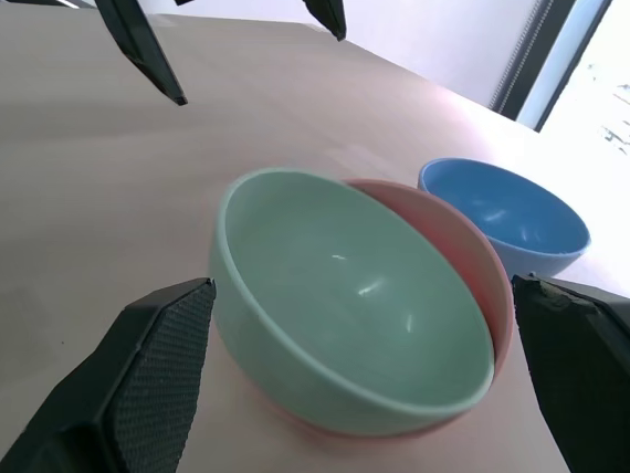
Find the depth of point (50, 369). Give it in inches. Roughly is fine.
around 7 inches
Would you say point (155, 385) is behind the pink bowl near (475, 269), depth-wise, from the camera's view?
nope
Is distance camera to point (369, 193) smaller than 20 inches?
yep
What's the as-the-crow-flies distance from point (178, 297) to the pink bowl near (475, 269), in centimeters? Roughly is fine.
around 19 centimeters
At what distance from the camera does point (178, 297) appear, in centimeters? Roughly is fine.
around 8 centimeters
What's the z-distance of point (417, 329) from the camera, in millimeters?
around 223 millimeters
